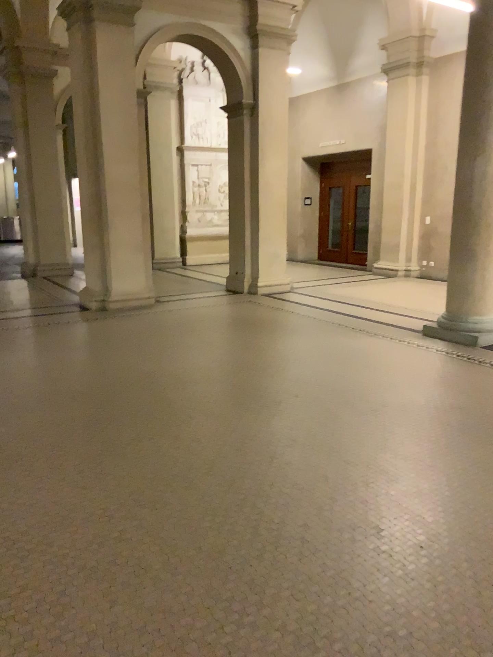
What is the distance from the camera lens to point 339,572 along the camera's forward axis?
7.41 ft

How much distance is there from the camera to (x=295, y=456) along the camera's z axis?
3.29 meters

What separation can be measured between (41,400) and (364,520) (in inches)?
107

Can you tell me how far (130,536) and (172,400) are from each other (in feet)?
5.73

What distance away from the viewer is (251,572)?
227 centimetres

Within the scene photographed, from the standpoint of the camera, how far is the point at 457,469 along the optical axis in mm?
3127

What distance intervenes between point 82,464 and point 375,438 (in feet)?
6.00

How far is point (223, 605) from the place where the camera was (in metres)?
2.09

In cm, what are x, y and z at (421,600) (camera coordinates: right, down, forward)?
(67, 107, 210)

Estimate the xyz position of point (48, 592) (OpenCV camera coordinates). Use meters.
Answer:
(-0.77, 1.07, 2.15)

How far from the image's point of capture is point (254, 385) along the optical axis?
15.0 ft

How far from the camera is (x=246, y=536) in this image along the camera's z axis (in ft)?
8.23

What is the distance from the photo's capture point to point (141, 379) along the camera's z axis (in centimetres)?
470

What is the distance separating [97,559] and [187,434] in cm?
131

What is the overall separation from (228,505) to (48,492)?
3.17 ft

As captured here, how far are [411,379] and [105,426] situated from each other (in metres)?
2.56

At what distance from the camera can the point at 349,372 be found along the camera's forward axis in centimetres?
488

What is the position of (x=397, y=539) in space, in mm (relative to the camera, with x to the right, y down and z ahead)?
(692, 988, 2479)
